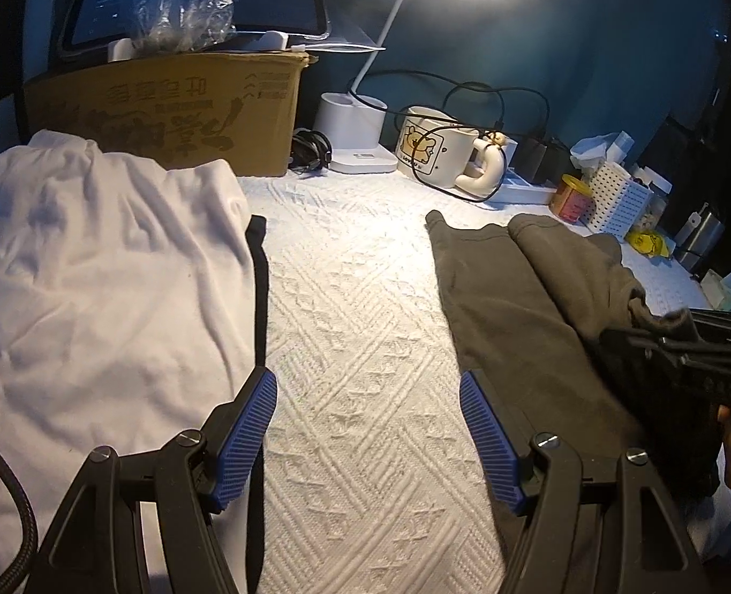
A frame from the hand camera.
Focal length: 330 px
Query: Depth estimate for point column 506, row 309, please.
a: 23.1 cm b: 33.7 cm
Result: a: 23.1 cm
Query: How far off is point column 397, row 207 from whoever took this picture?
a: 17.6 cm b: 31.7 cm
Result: b: 31.7 cm
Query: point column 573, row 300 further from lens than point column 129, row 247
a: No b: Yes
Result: b: Yes
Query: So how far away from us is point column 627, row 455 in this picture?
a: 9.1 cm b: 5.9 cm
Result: b: 5.9 cm
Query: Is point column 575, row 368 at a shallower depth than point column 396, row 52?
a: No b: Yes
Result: b: Yes
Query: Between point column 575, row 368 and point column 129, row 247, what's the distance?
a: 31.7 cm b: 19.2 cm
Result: a: 31.7 cm
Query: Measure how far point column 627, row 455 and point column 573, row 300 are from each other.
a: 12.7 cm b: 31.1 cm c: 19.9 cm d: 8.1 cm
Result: c: 19.9 cm
